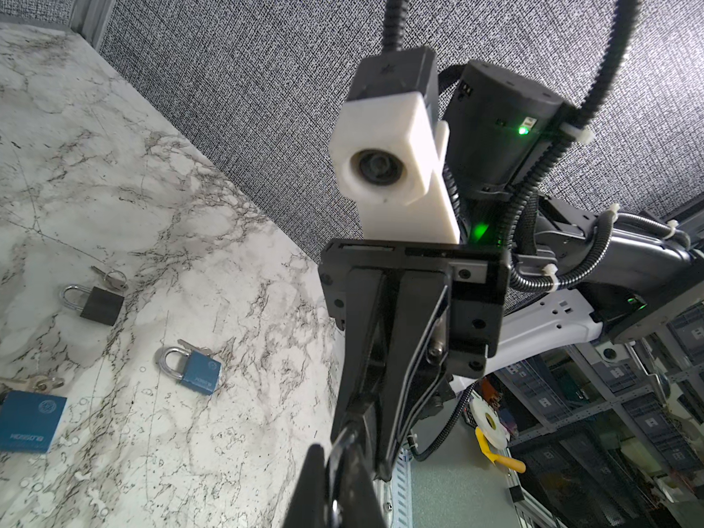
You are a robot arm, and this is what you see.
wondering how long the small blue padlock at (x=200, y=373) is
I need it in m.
0.069 meters
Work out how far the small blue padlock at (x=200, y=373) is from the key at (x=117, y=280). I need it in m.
0.132 meters
